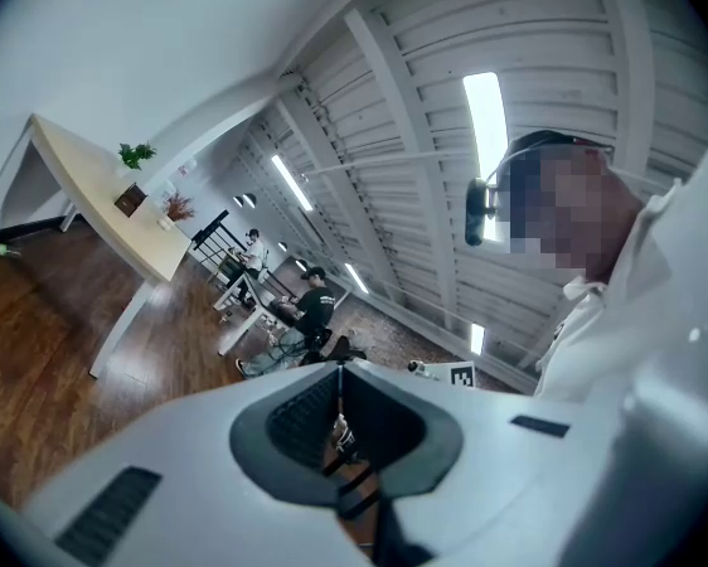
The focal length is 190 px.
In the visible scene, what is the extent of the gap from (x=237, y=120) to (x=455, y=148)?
2.381m

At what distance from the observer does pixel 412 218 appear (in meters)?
2.466

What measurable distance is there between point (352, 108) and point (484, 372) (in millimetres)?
4706

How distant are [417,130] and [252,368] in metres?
2.828

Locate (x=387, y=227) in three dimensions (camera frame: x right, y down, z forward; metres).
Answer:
(0.558, -0.924, 3.036)

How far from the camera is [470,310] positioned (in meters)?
3.017

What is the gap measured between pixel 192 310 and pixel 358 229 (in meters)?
2.715

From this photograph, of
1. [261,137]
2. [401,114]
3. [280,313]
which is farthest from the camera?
[261,137]

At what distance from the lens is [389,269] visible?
384.5 cm

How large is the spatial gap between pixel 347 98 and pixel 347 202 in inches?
58.41

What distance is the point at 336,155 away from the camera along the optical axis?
246.1cm

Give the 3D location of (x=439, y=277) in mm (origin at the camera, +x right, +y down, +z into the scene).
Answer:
(1261, -73, 2703)

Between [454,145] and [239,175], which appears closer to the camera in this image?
[454,145]

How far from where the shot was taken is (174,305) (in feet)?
5.161

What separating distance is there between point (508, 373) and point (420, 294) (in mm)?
2296

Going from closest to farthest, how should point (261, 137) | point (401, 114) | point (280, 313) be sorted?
1. point (401, 114)
2. point (280, 313)
3. point (261, 137)

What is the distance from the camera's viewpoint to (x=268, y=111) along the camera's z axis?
2.328 m

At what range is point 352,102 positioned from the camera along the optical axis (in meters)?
1.601

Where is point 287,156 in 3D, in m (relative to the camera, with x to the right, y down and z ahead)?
(-1.297, -2.507, 3.162)

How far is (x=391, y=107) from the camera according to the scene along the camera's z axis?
1246mm

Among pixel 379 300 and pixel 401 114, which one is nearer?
pixel 401 114

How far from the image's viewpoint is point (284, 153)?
3125 millimetres
